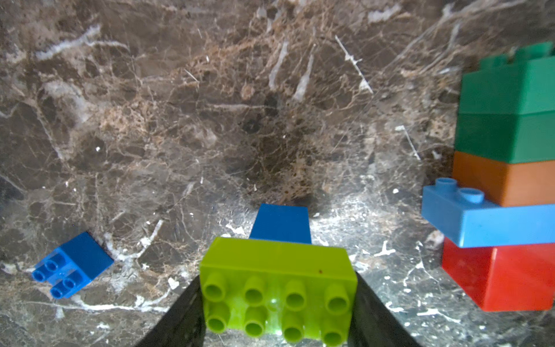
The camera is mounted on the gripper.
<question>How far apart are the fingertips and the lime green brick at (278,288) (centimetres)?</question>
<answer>around 1.8 centimetres</answer>
